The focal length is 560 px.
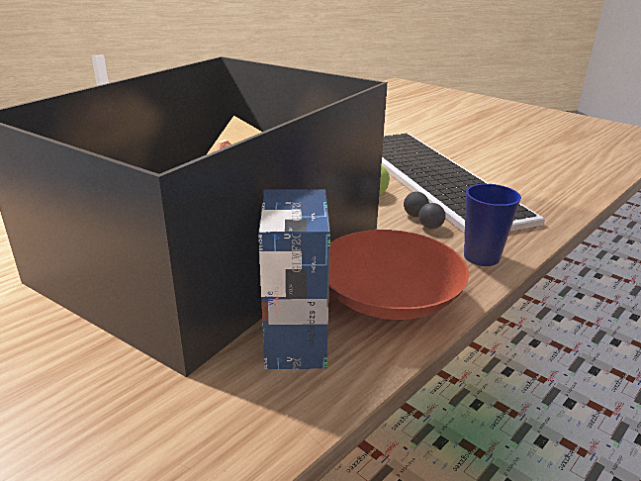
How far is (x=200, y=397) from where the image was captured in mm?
541

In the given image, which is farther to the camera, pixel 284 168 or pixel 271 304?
pixel 284 168

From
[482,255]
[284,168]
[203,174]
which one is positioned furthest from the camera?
[482,255]

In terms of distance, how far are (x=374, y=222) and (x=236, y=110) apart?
296mm

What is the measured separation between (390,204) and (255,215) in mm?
393

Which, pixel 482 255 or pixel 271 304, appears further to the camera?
pixel 482 255

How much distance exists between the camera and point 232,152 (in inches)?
20.75

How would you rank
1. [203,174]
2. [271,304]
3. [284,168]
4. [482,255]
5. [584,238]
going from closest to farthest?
[203,174] → [271,304] → [284,168] → [482,255] → [584,238]

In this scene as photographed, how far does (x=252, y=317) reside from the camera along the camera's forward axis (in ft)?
2.088

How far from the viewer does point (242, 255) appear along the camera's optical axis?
0.587 metres

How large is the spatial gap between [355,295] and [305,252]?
0.647 feet

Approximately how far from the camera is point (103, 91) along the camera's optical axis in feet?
2.384

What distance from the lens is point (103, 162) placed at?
1.624 feet

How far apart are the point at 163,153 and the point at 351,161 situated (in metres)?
0.304

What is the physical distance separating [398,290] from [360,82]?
0.289m

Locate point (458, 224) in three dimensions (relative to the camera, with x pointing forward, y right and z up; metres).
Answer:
(0.854, 0.209, 0.025)

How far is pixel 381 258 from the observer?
748 millimetres

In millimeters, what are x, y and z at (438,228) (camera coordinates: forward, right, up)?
(860, 181, 19)

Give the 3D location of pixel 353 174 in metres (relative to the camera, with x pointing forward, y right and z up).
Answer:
(0.744, 0.044, 0.087)

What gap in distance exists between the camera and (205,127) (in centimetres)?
90.3

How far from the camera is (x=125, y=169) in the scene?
48.0 cm

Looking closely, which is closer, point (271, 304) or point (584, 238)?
point (271, 304)

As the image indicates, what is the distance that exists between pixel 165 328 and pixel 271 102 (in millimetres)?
446
